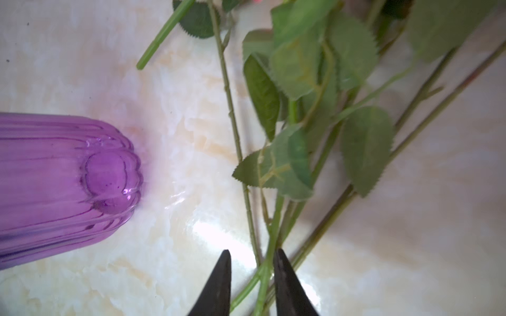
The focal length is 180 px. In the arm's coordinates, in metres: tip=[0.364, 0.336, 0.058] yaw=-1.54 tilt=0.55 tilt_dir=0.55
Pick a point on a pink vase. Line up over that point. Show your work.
Pink vase: pixel (57, 222)
Where the gripper would land: (266, 227)
Offset right in the image ≈ -0.136 m
Offset up in the image ≈ 0.011 m
Image right, in the arm's axes = (cos(yaw), sin(yaw)) = (cos(-1.54), sin(-1.54)) = (0.031, -1.000)
Image up, in the arm's axes = (-sin(yaw), cos(yaw)) = (1.000, 0.031)
Move = offset right × image right + offset up × image up = -0.136 × (0.031, -1.000) + 0.011 × (1.000, 0.031) = (0.007, 0.136) m
Target = tip + move = (0.364, 0.336) + (0.007, 0.136) = (0.371, 0.472) m
Length of the move = √(0.007² + 0.136²) = 0.136 m
Already lined up (within 0.02 m)? 0.136 ≥ 0.02, so no
